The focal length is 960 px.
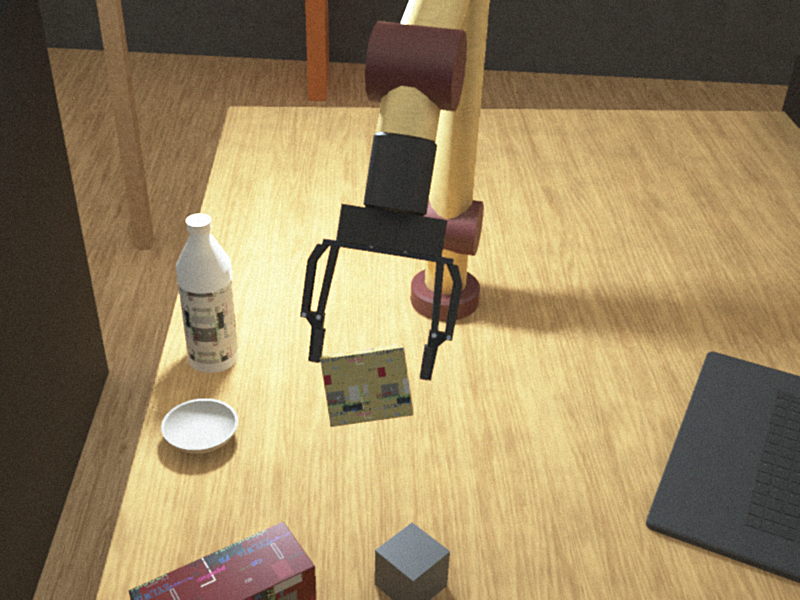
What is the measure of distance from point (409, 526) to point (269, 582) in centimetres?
17.9

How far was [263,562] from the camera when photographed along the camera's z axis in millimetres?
910

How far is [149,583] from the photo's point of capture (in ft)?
2.911

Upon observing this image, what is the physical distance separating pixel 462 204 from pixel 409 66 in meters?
0.426

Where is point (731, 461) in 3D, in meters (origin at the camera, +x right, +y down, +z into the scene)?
(0.402, 0.196, 1.165)

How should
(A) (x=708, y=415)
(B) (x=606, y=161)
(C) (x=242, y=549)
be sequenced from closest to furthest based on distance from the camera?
(C) (x=242, y=549), (A) (x=708, y=415), (B) (x=606, y=161)

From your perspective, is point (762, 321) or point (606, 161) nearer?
point (762, 321)

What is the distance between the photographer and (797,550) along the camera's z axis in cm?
105.3

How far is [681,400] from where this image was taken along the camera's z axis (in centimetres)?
127.4

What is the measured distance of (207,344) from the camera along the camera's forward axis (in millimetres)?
1269

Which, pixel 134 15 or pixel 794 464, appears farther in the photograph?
pixel 134 15

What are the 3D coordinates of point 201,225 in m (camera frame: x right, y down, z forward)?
(-0.246, -0.092, 1.189)

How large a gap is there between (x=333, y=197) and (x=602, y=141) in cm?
58.2

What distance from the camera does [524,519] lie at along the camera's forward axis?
1.096 m

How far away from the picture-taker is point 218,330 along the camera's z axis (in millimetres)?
1261

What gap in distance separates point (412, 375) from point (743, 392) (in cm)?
44.0

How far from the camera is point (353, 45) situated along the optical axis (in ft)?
13.575
